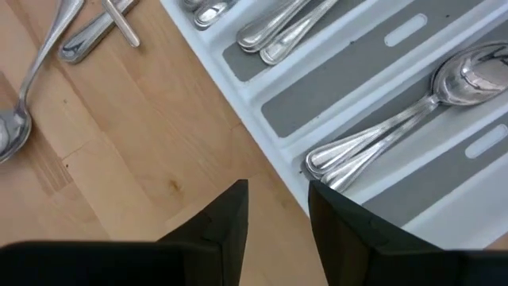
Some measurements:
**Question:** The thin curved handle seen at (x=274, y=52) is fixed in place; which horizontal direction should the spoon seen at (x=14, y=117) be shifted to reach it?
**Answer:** right

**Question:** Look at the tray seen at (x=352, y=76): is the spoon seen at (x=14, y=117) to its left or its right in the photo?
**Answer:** left

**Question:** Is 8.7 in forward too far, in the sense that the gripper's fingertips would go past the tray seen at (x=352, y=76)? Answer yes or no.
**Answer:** Yes.

